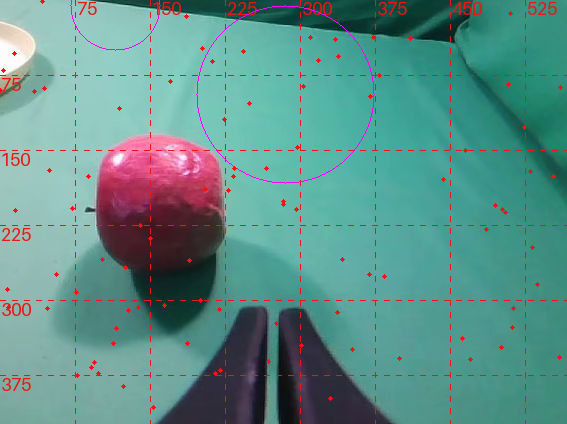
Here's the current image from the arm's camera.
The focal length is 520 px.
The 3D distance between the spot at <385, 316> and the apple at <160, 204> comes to 144 mm.
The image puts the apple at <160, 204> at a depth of 265 mm.
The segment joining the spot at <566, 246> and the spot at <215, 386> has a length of 355 mm.
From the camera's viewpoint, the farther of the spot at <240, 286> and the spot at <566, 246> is the spot at <566, 246>.
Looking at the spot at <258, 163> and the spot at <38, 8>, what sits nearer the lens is the spot at <258, 163>.
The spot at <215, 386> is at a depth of 84 mm.
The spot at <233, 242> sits 340 mm from the camera.
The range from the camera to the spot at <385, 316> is 305 mm.
